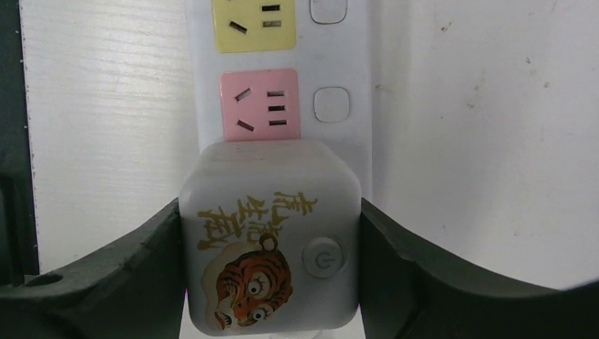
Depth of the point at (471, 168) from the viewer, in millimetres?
221

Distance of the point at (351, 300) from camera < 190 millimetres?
Yes.

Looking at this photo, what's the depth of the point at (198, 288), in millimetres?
118

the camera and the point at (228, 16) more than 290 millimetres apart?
No.

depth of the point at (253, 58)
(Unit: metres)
0.170

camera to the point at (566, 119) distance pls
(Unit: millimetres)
216

